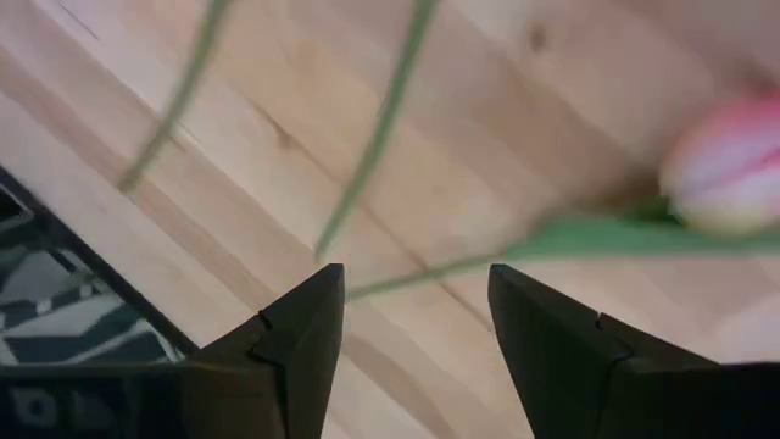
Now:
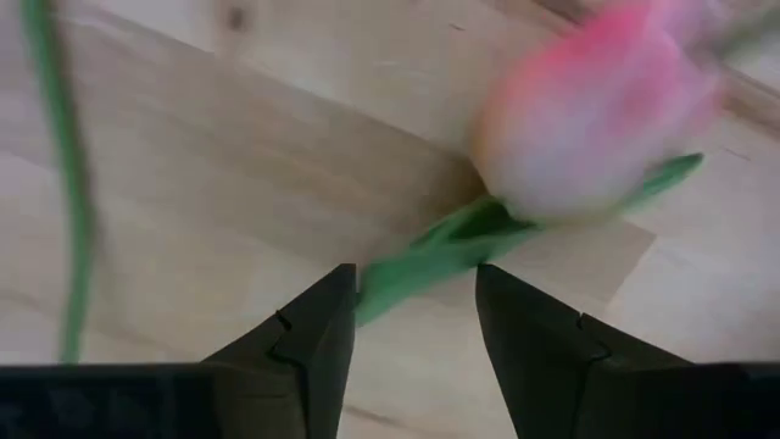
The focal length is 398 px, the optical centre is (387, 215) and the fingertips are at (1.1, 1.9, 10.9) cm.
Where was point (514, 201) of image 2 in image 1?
[676, 198]
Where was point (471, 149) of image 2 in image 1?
[660, 157]
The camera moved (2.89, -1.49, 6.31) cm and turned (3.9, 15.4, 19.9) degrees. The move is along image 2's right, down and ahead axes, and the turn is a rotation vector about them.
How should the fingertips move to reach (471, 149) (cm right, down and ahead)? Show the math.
In image 1: (660, 157)
Lens distortion: too large to triangulate
Depth by eye ≈ 9.8 cm
Right of the camera = (x - centre x) · depth / focal length = (471 - 387) · 9.8 / 398 = 2.1 cm
Down from the camera = (y - centre y) · depth / focal length = (149 - 215) · 9.8 / 398 = -1.6 cm
From the fingertips = (right, down, depth) - fingertips = (2.1, -1.6, 9.8) - (1.1, 1.9, 10.9) = (1.0, -3.5, -1.1) cm
Between the fingers? no
